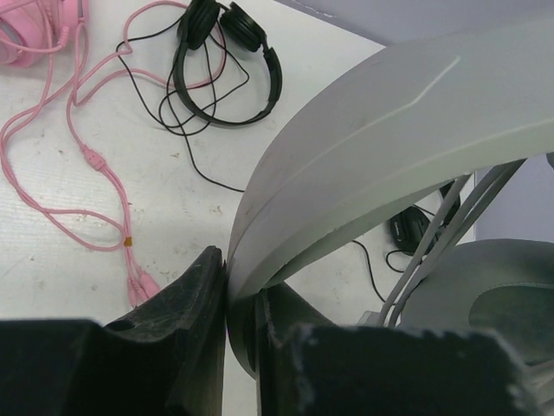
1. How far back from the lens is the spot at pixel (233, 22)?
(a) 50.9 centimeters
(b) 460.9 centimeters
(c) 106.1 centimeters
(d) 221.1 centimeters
a
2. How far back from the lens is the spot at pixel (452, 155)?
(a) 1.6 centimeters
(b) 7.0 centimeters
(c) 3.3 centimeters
b
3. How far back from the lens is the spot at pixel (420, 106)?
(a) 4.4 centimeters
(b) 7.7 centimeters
b
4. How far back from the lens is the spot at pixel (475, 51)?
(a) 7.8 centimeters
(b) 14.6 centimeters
a
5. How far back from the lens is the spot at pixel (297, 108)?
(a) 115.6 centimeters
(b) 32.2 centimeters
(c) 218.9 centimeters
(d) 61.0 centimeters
d
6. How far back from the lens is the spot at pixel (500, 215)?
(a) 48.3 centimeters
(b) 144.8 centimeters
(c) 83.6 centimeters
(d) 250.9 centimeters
c
